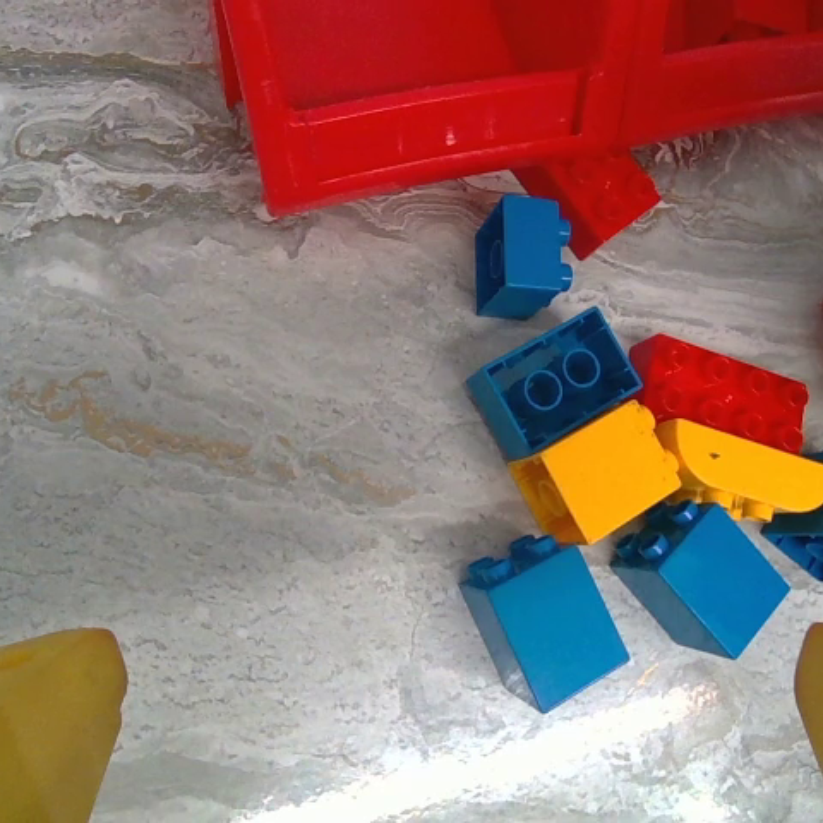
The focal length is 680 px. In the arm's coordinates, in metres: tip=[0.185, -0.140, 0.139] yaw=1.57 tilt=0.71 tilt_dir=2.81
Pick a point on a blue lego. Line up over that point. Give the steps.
Blue lego: at (542, 621)
Where the gripper would land: (351, 607)
Error right in the image: about 0.051 m
Error up in the image: about -0.003 m
Image right, in the arm's axes = (cos(yaw), sin(yaw)) = (cos(1.57), sin(1.57)) = (0.001, 1.000)
Image up, in the arm's axes = (-sin(yaw), cos(yaw)) = (-1.000, 0.001)
Move = error right * image right + error up * image up = 0.051 * (0.001, 1.000) + (-0.003) * (-1.000, 0.001) = (0.003, 0.051) m
Goal = tip + move = (0.185, -0.140) + (0.003, 0.051) = (0.188, -0.089) m
Length of the move = sqrt(0.003^2 + 0.051^2) = 0.051 m
Lined up to begin with (within 0.02 m)? 0.051 >= 0.02, so no
